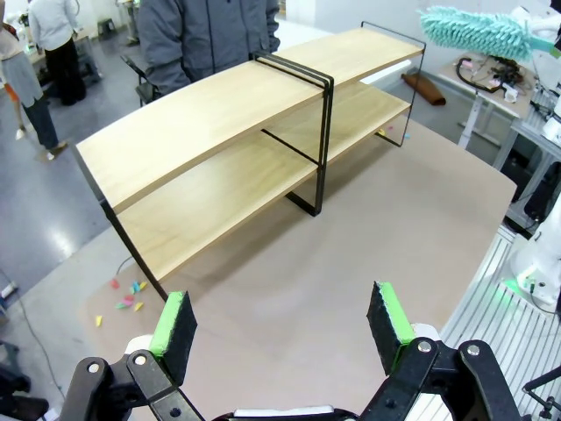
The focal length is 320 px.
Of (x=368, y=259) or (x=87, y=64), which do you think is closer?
(x=368, y=259)

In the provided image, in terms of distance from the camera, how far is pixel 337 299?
2.097ft

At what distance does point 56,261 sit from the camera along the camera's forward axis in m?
1.59

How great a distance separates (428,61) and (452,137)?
1240mm

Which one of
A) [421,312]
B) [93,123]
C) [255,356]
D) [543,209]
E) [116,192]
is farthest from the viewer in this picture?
[93,123]

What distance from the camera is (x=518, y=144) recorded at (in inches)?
79.52

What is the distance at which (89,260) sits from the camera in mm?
756

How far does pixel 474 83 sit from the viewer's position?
1.48 m

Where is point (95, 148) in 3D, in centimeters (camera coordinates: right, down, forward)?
(-29.2, -10.5, 43.6)

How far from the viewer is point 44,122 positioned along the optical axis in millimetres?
2003

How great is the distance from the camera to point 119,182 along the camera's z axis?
385 millimetres

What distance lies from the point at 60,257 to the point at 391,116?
1914 mm

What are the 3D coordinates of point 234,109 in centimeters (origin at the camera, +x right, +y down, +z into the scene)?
(-7.3, -16.8, 48.3)

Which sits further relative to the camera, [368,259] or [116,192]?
[368,259]

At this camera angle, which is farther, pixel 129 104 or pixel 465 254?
pixel 129 104

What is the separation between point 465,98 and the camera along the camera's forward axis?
9.787 feet

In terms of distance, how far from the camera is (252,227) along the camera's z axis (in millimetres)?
761

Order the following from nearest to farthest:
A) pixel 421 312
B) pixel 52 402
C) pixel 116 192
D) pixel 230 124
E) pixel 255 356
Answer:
pixel 116 192 → pixel 230 124 → pixel 255 356 → pixel 421 312 → pixel 52 402

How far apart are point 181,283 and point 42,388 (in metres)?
1.27

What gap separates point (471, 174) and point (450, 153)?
10.6 centimetres

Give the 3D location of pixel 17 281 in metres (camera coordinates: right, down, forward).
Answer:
(-1.657, 0.415, 1.479)

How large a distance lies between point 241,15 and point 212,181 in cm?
63.7

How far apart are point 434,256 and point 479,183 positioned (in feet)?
1.17
